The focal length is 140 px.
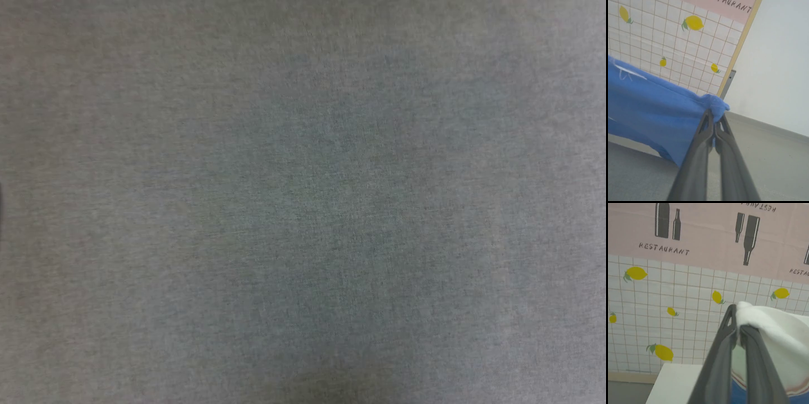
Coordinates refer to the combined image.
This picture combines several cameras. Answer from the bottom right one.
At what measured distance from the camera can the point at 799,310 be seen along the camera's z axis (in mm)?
540

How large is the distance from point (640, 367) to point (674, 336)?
0.732 feet

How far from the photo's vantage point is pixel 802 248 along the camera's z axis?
0.46 meters

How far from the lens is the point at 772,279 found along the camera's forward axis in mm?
505

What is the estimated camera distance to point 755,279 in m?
0.51

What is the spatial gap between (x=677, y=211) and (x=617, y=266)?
0.28 m

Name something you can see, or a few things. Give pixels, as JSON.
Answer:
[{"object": "white sleeve", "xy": [805, 336]}]

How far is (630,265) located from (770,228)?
50.8cm

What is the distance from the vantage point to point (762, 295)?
1.731ft

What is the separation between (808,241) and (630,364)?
0.90m

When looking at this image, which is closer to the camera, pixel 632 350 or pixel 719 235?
pixel 719 235

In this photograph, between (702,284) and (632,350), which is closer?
(702,284)

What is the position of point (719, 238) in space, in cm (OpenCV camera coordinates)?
(3.6, -22.6, 46.8)

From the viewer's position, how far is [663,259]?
0.50 meters

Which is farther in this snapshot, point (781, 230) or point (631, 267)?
point (631, 267)

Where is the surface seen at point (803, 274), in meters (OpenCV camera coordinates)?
(0.377, -0.115, 0.491)

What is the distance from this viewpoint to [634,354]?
64.3cm

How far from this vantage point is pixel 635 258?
50.7 cm
